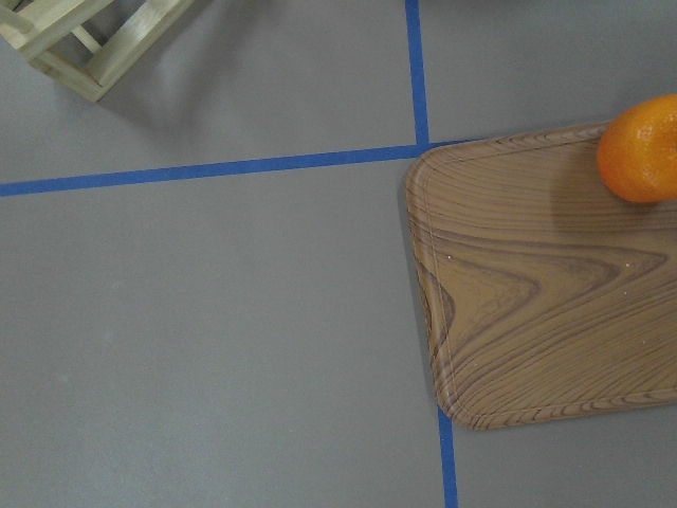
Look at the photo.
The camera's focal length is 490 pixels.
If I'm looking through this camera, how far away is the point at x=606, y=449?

Its depth is about 37.8 centimetres.

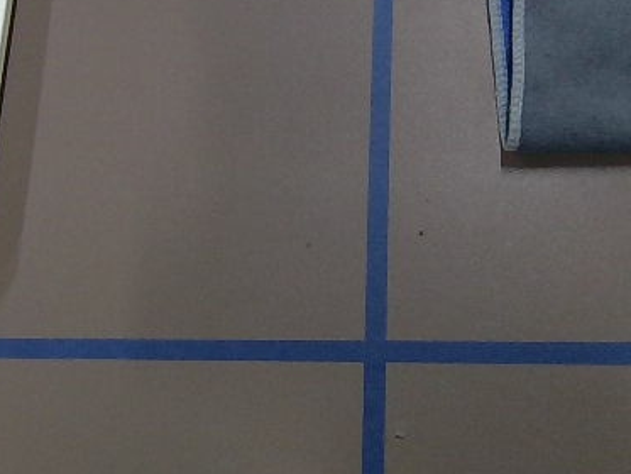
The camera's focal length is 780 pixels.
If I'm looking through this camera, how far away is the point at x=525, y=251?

Its depth is about 36.2 centimetres.

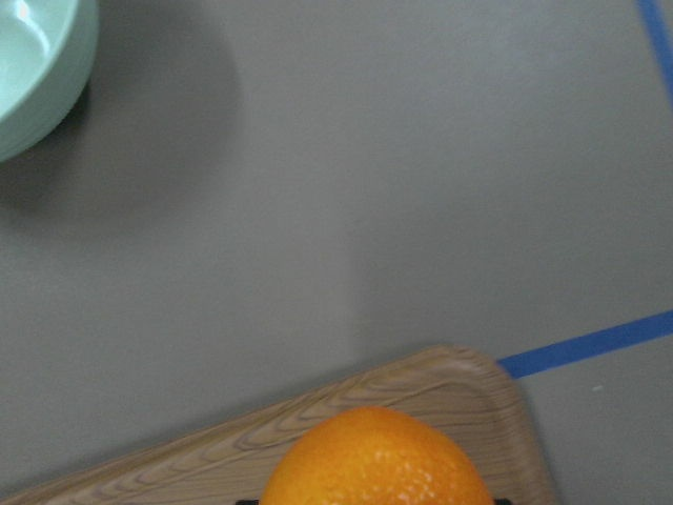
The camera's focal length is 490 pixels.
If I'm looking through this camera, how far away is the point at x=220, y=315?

Its depth is about 25.4 centimetres.

